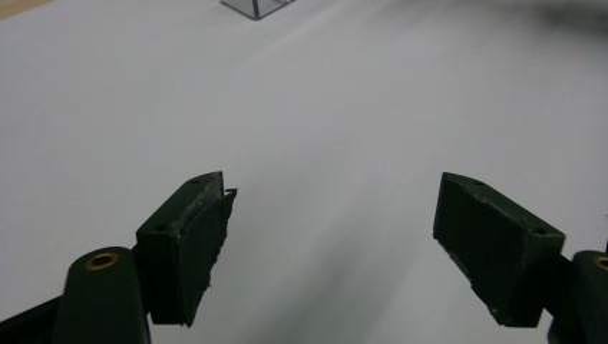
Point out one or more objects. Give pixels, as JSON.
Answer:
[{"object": "holder", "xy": [255, 5]}]

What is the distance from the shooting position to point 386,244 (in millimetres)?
182

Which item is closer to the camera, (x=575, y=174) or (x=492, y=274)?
(x=492, y=274)

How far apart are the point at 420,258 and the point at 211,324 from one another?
119 millimetres

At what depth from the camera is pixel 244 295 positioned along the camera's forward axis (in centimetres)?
16.2

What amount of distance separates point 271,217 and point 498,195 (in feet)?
0.425

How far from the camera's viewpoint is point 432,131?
0.771 feet

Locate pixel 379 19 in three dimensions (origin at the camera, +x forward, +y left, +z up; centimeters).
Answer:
(31.9, -7.7, 15.7)

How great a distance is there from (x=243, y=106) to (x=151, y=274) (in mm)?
187

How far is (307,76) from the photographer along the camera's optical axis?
0.863 feet

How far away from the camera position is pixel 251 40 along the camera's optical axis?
288mm

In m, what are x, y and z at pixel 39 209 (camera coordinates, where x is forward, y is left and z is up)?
(0.184, 0.158, -0.023)

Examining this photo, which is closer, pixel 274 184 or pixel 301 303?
pixel 301 303

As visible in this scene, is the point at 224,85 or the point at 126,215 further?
the point at 224,85

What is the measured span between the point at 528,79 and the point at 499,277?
0.275 meters

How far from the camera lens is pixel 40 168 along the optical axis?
20.1 centimetres

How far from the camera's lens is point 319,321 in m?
0.157

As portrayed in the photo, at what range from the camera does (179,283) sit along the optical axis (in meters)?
0.069
